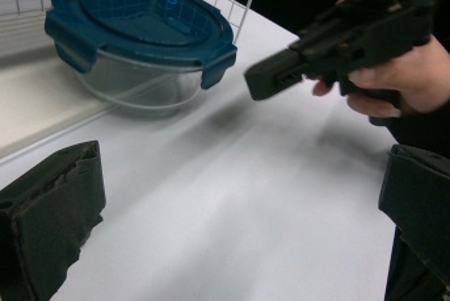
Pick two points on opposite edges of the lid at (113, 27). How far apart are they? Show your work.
True span ≈ 14.1 cm
Endpoints: (47, 20), (232, 42)
Apparent span = √((232 − 47)² + (42 − 20)²) = 186 px
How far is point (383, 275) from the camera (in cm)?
22.5
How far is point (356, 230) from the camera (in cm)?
24.9
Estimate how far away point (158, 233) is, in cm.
19.5
